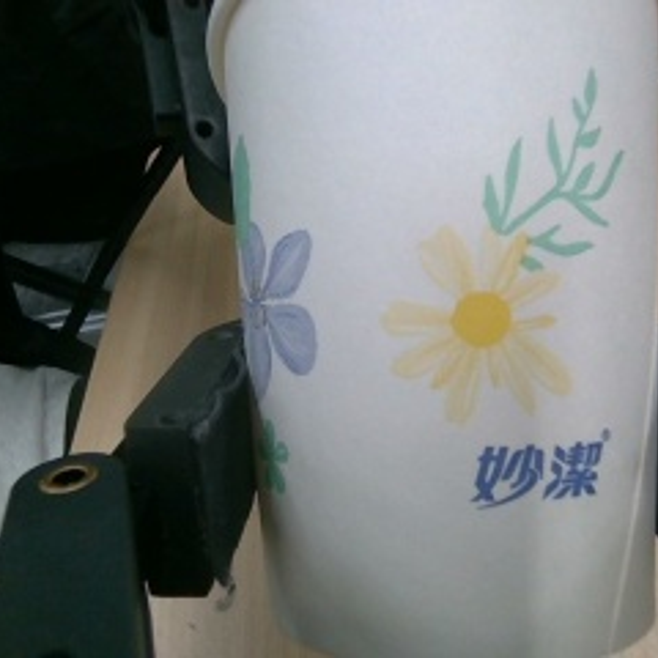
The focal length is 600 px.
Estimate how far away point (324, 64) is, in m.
0.065
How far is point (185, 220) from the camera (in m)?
0.380
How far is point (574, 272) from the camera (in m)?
0.066
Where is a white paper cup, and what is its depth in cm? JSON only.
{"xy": [442, 122], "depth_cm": 6.3}
